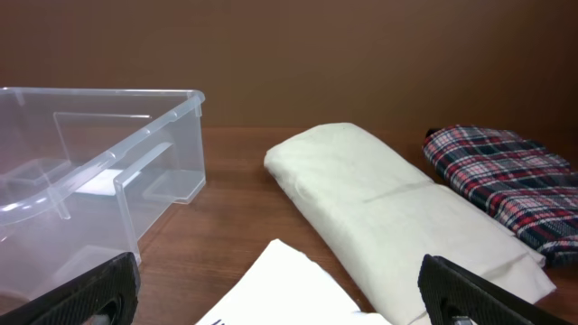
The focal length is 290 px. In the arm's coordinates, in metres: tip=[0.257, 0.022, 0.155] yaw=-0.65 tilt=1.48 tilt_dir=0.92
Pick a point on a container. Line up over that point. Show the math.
Container: pixel (101, 158)
Where the gripper would land: below the picture
Gap right in the picture ≈ -0.158 m
Gap up in the picture ≈ 0.148 m
Picture right, in the arm's axes = (cos(yaw), sin(yaw)) = (cos(-0.65), sin(-0.65)) = (0.796, -0.605)
Picture up, in the arm's axes = (-sin(yaw), cos(yaw)) = (0.605, 0.796)
Move = gap right × picture right + gap up × picture up = -0.158 × (0.796, -0.605) + 0.148 × (0.605, 0.796) = (-0.036, 0.213) m
New position = tip + move = (0.257, 0.022) + (-0.036, 0.213) = (0.221, 0.235) m
Length of the move = √((-0.036)² + 0.213²) = 0.216 m
Lined up already (within 0.02 m)? 0.216 ≥ 0.02, so no
